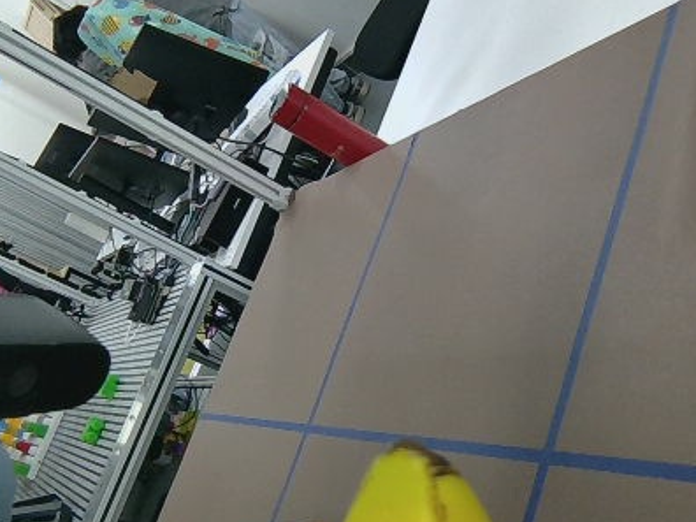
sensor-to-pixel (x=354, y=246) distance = 105.2 cm
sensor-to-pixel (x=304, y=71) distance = 220.6 cm
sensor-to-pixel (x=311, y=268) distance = 114.3 cm
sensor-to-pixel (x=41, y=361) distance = 20.9 cm
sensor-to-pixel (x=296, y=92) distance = 122.5 cm
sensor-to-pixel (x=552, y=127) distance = 77.2 cm
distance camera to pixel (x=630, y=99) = 68.9 cm
